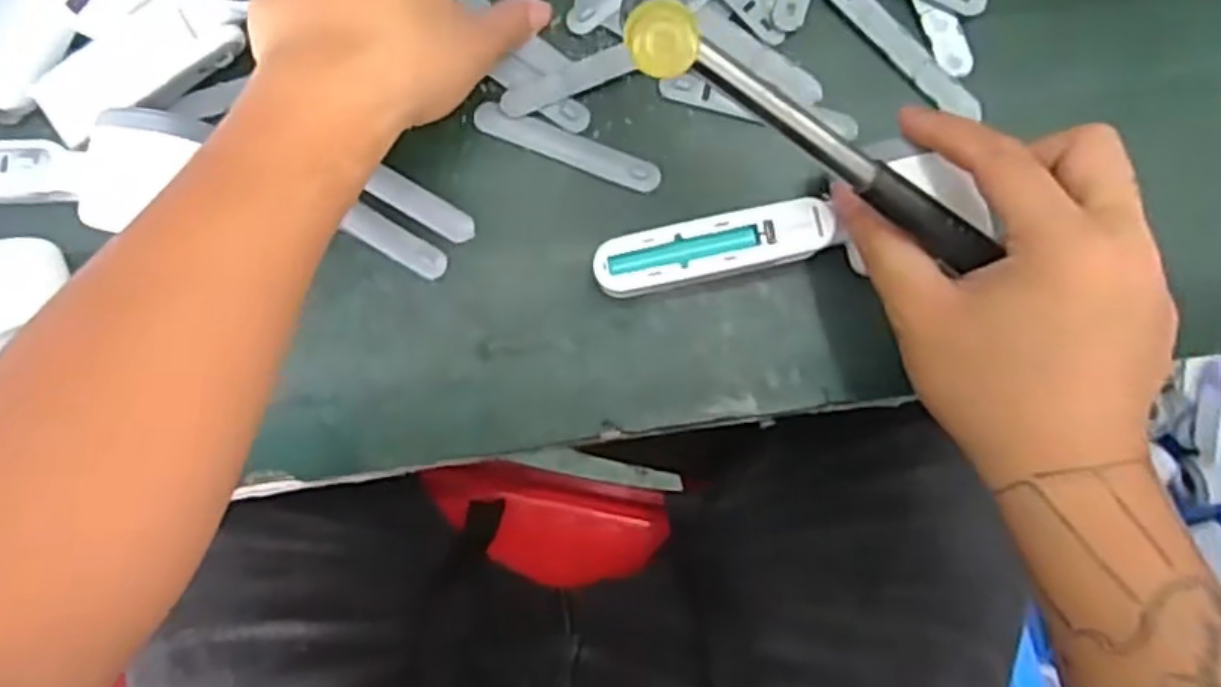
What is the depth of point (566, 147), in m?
0.434
